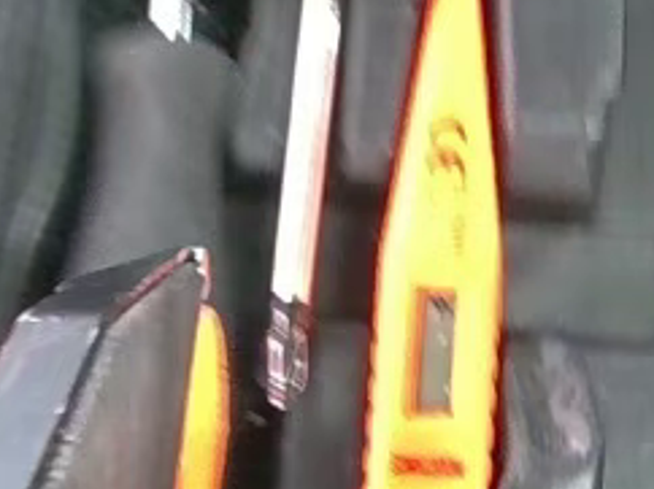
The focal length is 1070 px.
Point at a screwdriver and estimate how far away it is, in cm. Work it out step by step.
Location: (441, 247)
Edges: (379, 266), (501, 273)
Apparent span = sqrt((501 - 379)^2 + (273 - 266)^2) = 122 px
Physical span: about 1.7 cm
Depth = focal length * physical span / apparent span = 1070 * 1.7 / 122 = 14.9 cm
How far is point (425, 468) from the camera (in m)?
0.14
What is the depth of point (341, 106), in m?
0.16
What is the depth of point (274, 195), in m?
0.15
